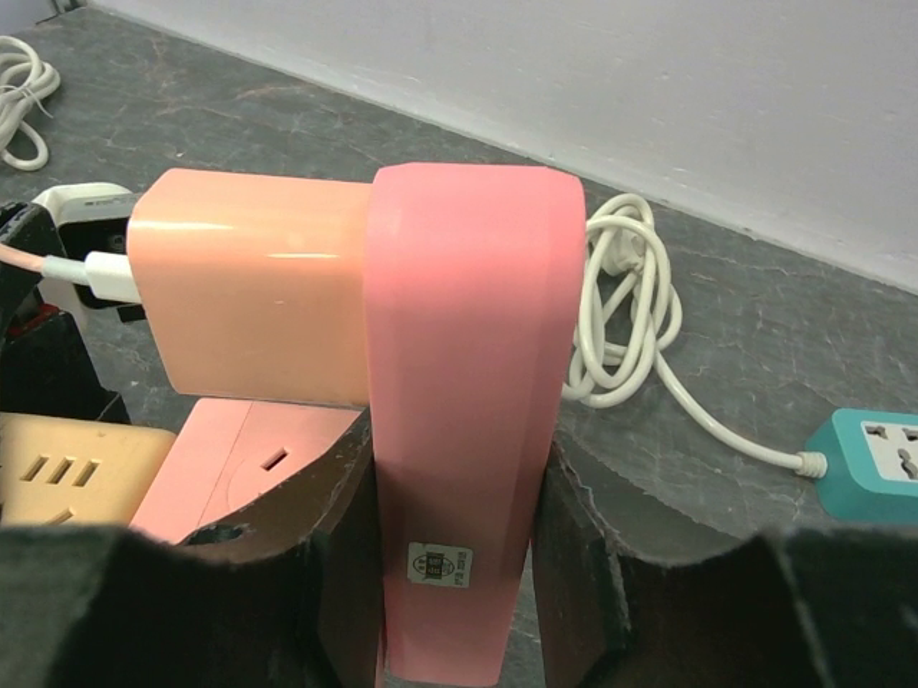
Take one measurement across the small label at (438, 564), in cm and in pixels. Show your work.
Actual span ≈ 1.2 cm
Endpoints: (408, 561), (469, 569)
Span in pixels = √((469 − 408)² + (569 − 561)²) = 62 px
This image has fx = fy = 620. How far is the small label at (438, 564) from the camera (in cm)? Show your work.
Distance = focal length × actual span / span in pixels = 620 × 1.2 / 62 = 12.0 cm
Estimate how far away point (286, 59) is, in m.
0.605
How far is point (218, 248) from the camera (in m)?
0.100
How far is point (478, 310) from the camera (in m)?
0.084
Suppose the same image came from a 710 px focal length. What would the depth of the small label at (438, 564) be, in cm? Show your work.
Distance = focal length × actual span / span in pixels = 710 × 1.2 / 62 = 13.7 cm
